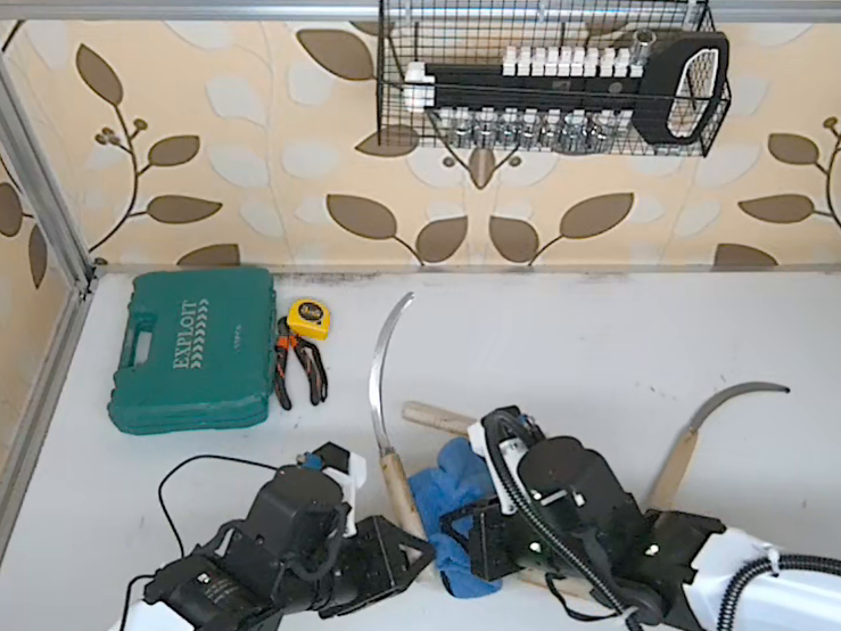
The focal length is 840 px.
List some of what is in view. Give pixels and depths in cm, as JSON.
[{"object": "green plastic tool case", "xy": [197, 347], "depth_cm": 107.5}, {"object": "yellow tape measure", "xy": [308, 317], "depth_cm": 114.6}, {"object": "red handled pliers", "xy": [286, 341], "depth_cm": 113.5}]
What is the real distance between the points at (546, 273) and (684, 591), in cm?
71.1
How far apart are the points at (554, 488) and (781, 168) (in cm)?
70.7
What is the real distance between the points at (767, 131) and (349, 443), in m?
0.701
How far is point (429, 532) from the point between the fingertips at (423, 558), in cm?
2.5
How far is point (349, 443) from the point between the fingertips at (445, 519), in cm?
13.2
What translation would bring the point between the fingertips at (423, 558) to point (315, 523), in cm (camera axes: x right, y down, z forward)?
-8.1, -6.9, -17.3
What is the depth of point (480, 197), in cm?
116.1
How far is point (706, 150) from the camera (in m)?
0.909
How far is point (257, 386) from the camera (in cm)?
104.6
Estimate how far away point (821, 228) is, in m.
1.200
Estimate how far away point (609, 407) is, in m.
1.077
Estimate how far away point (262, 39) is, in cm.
98.7
